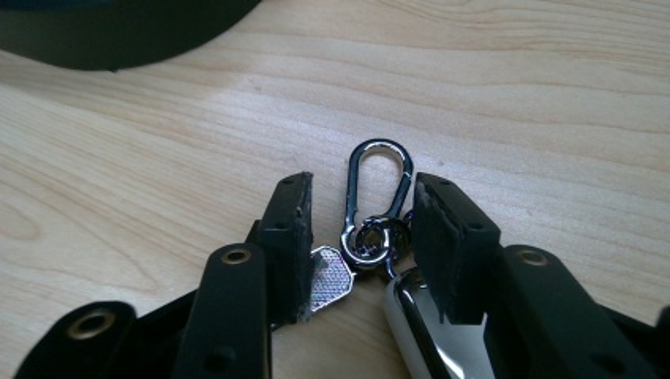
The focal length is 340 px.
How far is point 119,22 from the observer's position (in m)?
0.117

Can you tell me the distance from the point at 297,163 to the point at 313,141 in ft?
0.034

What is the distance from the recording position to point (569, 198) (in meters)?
0.117

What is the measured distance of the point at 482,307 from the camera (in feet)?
0.242

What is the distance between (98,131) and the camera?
130 millimetres

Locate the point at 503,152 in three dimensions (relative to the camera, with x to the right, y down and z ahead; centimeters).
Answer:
(6.1, -1.3, 12.3)

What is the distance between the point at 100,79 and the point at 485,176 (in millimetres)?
153

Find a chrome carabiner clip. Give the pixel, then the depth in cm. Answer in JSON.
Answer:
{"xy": [378, 179], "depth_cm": 12.1}

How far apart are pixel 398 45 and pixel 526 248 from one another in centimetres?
9.9

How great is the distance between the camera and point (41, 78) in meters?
0.138

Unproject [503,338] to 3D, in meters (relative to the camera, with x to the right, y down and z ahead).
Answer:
(0.032, 0.028, 0.065)

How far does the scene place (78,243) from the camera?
0.117m

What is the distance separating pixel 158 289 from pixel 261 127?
66 millimetres

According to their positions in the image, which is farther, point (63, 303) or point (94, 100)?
point (94, 100)

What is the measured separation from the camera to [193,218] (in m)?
0.118

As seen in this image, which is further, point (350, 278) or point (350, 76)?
point (350, 76)

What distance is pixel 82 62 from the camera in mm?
133

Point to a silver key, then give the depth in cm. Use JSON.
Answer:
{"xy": [329, 278], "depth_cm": 10.9}
